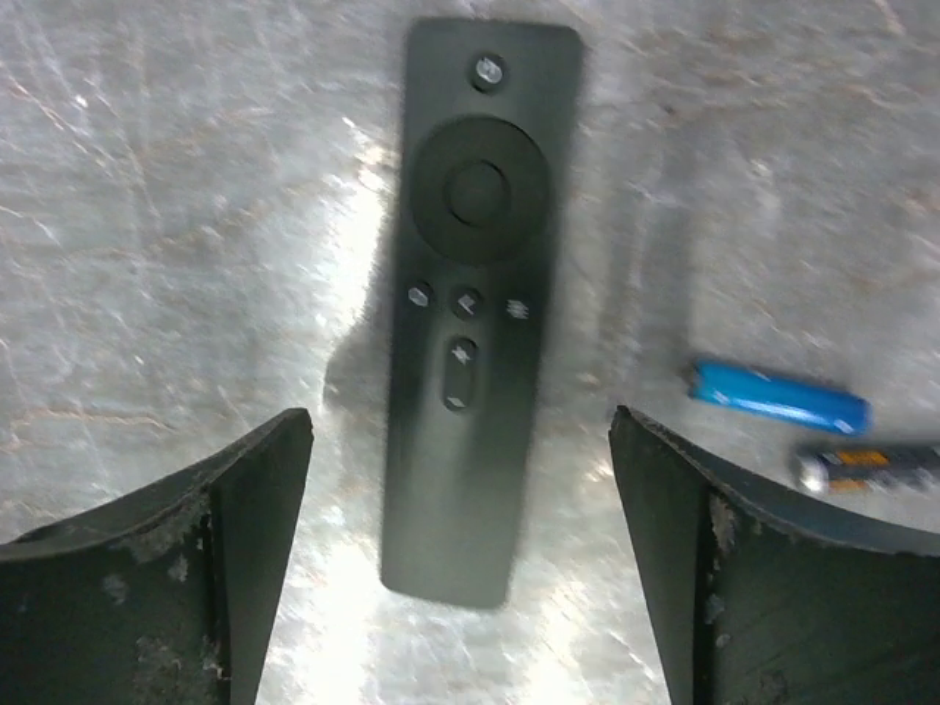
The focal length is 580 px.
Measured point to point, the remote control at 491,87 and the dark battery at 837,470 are 12.6 cm apart.
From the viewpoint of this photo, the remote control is 12.0 cm away.
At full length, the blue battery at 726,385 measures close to 4.3 cm.
